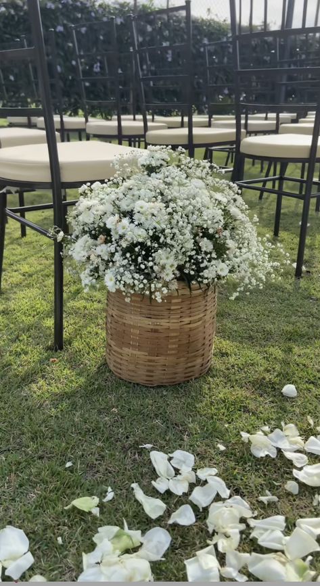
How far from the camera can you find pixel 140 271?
1.20 m

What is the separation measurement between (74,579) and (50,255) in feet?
5.94

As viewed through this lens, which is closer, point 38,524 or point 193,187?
point 38,524

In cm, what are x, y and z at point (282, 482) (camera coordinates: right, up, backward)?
(27, -43, -104)

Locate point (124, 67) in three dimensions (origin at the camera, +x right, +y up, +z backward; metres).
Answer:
(-0.38, 2.43, -5.03)

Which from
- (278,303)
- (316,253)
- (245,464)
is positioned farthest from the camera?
(316,253)

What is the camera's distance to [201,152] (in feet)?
20.4

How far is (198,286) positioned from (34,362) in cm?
60

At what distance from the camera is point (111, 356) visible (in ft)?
4.63

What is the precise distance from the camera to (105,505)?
97cm

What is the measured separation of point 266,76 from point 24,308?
143 cm

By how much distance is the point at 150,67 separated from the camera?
102 inches

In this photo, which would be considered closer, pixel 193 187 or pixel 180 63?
pixel 193 187

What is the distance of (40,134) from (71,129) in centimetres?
104

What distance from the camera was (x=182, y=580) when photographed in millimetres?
824

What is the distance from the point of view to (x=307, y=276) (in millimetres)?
2195

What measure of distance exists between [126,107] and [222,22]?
296cm

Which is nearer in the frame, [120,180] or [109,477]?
[109,477]

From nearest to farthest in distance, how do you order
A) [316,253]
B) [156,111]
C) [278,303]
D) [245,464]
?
[245,464], [278,303], [316,253], [156,111]

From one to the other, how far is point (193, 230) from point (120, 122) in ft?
6.09

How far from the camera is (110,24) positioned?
2.56 metres

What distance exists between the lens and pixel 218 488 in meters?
1.00

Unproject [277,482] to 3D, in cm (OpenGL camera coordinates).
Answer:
(26, -42, -104)
